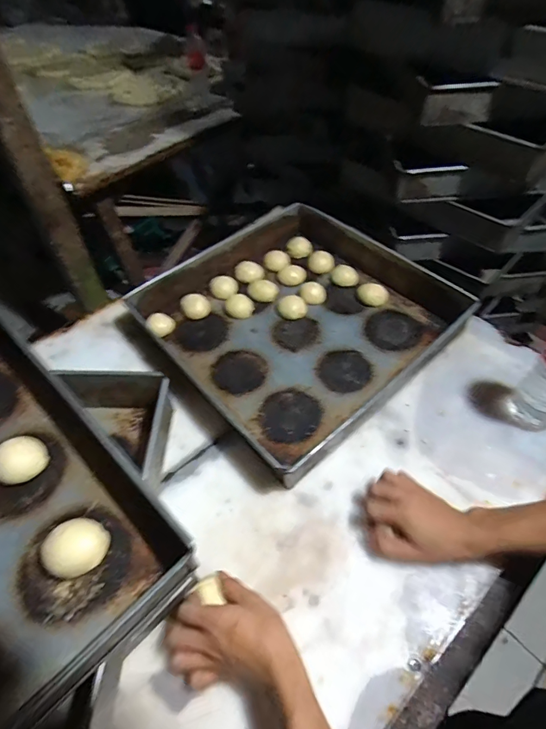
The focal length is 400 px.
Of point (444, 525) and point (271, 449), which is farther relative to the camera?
point (271, 449)

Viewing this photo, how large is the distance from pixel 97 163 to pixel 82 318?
729 mm

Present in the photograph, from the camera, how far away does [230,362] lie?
2.183 ft

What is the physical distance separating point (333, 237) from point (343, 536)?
54.5 cm

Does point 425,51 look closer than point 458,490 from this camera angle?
No

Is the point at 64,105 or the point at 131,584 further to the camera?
the point at 64,105

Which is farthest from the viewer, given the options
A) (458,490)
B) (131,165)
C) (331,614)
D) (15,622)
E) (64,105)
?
(64,105)

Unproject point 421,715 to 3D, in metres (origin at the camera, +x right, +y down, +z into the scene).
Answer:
(0.148, 0.349, 0.402)

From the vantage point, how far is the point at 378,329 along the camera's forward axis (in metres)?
0.687

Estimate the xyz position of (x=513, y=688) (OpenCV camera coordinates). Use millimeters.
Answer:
(641, 864, 1076)

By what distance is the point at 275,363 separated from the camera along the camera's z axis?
66.0 centimetres

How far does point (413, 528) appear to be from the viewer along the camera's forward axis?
1.491 feet

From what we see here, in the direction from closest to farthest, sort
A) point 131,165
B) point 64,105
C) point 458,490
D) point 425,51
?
point 458,490
point 425,51
point 131,165
point 64,105

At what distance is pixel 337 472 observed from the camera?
54.6 cm

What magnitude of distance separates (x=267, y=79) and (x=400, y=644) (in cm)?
120.4

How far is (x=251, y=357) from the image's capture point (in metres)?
0.669

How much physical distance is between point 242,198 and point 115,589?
56.26 inches

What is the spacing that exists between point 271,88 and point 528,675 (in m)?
1.699

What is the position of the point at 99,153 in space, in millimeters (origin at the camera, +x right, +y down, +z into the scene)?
(-543, -659, 1267)

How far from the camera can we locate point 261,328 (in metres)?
0.705

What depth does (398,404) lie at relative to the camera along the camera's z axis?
0.594 meters

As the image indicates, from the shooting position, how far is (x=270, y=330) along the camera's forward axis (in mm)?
702

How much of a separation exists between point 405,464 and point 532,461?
164mm
